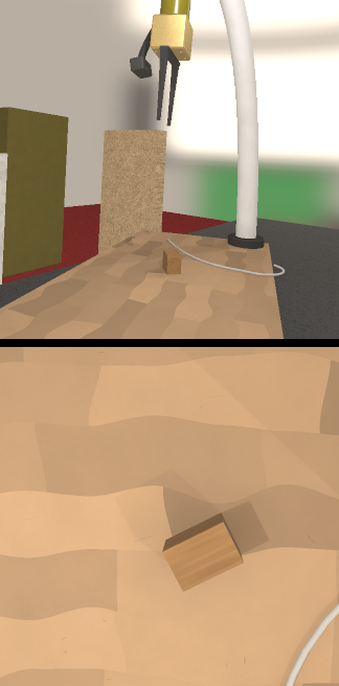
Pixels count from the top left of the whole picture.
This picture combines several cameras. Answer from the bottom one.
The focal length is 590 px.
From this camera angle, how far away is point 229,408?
344 mm

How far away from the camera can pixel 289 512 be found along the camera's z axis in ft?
1.154

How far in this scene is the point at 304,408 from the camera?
342mm

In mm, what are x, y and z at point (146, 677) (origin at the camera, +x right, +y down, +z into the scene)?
(-14, 102, 374)

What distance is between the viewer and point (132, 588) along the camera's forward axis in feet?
1.196

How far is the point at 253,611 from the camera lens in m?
0.363

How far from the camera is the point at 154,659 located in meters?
0.371

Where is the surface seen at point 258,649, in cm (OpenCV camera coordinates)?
(5.5, 8.3, 36.7)

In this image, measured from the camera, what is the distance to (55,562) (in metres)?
0.364

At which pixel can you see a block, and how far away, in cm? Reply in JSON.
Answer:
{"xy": [202, 552], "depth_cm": 32.4}

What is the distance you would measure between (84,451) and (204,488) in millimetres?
74

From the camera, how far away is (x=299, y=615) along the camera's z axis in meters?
0.362
